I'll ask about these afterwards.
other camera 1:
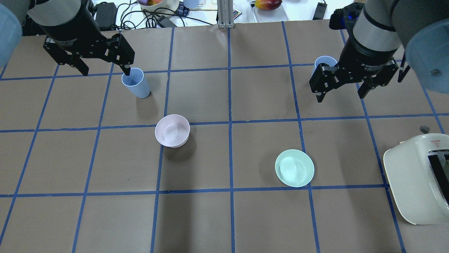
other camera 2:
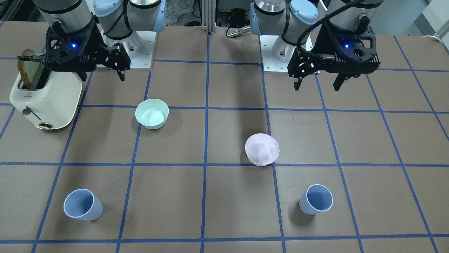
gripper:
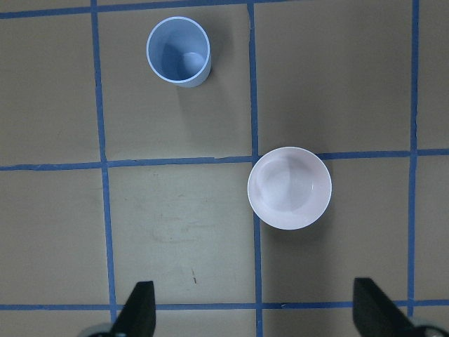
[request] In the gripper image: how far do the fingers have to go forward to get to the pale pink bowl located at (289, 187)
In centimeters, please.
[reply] 34.0 cm
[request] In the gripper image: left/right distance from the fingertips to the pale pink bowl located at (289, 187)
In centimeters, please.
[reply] right by 8.4 cm
